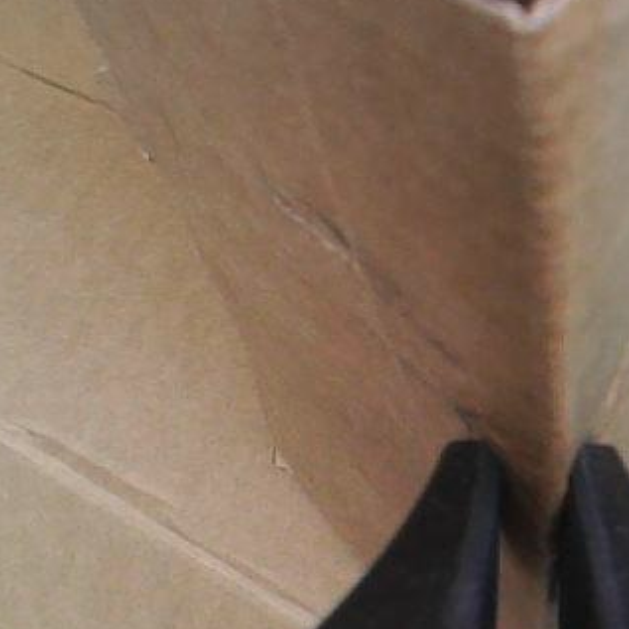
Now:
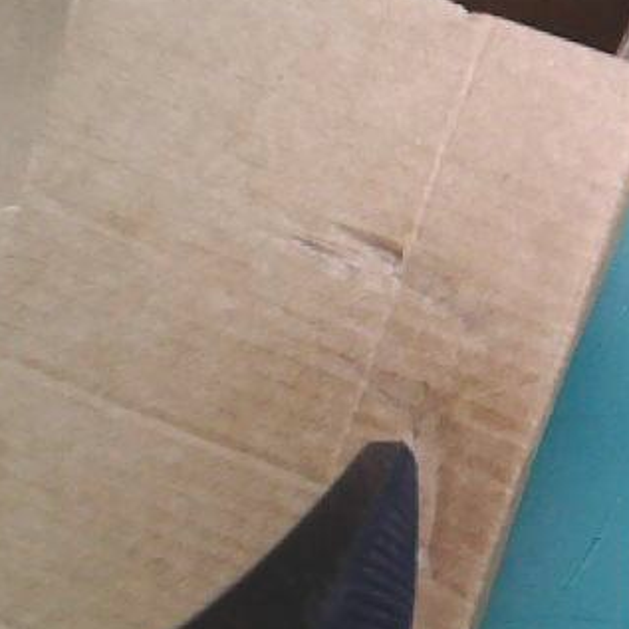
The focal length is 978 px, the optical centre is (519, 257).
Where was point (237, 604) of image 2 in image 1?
on the gripper
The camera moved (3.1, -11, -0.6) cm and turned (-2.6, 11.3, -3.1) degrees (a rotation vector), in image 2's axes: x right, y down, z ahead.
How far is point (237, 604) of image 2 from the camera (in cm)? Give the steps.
In image 1: it moves with the camera, so can't triangulate
Estimated depth ≈ 8.2 cm
